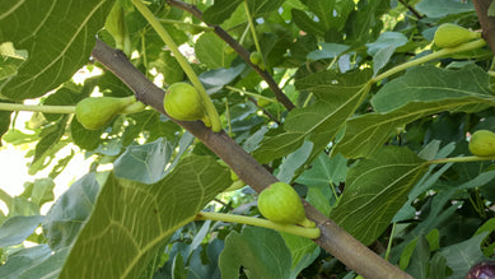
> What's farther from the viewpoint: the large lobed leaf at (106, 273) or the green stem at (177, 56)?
The green stem
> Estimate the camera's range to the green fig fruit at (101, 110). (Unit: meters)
0.566 m
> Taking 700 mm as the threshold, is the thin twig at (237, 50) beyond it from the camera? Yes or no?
Yes
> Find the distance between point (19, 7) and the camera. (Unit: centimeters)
49.9 cm
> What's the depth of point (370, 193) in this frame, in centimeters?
66.3 cm
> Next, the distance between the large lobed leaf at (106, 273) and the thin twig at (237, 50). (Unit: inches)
20.7 in
